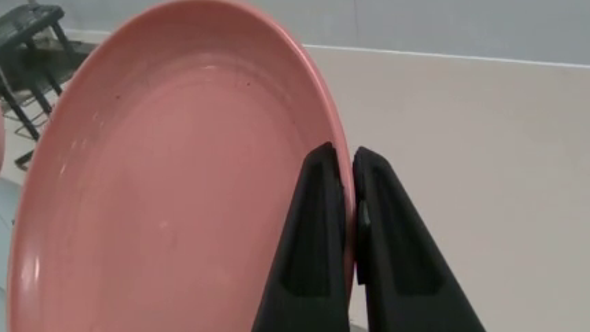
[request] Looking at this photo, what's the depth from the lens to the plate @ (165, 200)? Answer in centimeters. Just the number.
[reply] 16.9
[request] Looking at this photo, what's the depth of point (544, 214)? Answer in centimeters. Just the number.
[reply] 44.1
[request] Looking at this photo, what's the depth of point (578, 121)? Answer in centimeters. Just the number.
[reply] 56.0
